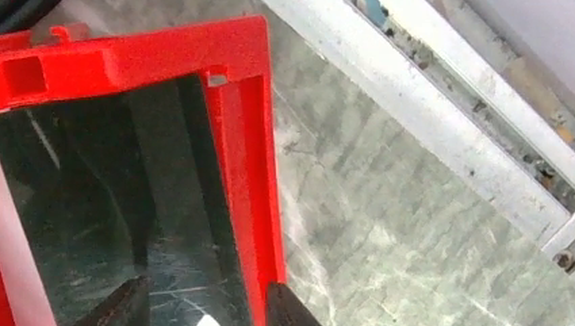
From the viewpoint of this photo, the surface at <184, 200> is one hundred forty-two millimetres away.
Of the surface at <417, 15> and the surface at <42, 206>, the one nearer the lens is the surface at <42, 206>.
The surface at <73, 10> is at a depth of one hundred seventy-nine millimetres.
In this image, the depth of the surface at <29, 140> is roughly one hundred thirty-three millimetres.
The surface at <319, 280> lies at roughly two hundred twenty-two millimetres from the camera.
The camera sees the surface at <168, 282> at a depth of one hundred forty-six millimetres.
